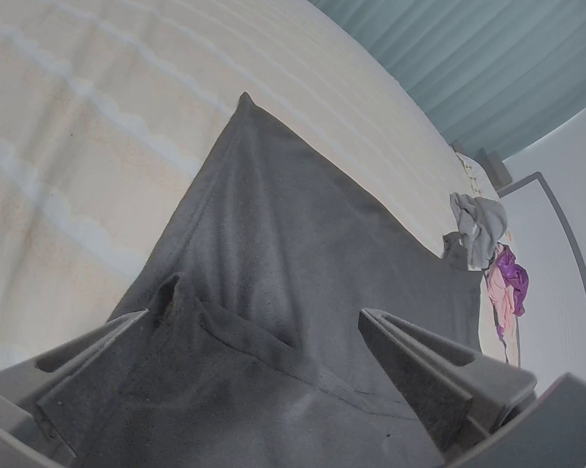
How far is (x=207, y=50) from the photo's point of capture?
0.187 meters

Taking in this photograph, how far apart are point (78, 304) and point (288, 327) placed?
12.2 cm

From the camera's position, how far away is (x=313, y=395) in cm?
13.7

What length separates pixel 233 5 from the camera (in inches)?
10.58

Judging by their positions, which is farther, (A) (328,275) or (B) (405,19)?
(B) (405,19)

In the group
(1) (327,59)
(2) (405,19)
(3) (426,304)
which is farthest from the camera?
(2) (405,19)

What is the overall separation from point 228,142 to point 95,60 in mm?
137

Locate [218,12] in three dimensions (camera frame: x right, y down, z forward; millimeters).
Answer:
(-101, -333, 232)

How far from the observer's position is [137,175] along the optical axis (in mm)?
115

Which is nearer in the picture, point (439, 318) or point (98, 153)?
point (98, 153)

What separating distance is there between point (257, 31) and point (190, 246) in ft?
1.175

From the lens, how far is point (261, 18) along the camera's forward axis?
0.307 metres

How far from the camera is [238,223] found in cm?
14.4

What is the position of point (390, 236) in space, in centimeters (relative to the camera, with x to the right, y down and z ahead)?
(11.3, 0.4, 25.9)

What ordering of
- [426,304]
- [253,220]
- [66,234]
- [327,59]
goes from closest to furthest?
[66,234] < [253,220] < [426,304] < [327,59]

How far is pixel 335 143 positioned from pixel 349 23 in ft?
4.450

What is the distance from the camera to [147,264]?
106 millimetres

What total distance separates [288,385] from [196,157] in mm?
164

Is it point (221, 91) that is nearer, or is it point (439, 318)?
point (221, 91)

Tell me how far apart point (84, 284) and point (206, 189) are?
0.301 ft

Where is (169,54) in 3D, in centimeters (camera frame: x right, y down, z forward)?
(-11.4, -17.2, 15.5)

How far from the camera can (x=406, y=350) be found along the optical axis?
2.76 inches

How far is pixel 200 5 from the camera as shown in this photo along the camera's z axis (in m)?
0.215
